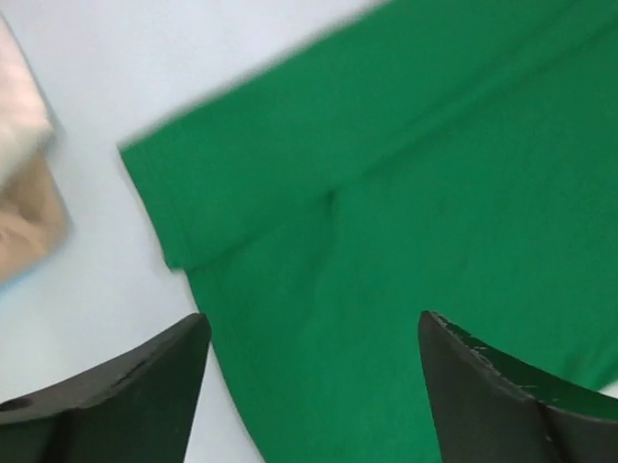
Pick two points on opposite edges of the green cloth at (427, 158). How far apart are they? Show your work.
Actual span ~ 27.9 cm
Edge pixels: (355, 23), (537, 364)
Apparent span = sqrt((537 - 355)**2 + (364 - 23)**2) = 387 px
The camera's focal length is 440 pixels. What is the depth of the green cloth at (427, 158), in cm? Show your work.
Distance = focal length * actual span / apparent span = 440 * 27.9 / 387 = 31.7 cm
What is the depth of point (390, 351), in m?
0.30
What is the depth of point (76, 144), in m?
0.36
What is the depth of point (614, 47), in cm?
30.2
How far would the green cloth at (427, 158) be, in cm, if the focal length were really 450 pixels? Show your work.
Distance = focal length * actual span / apparent span = 450 * 27.9 / 387 = 32.4 cm
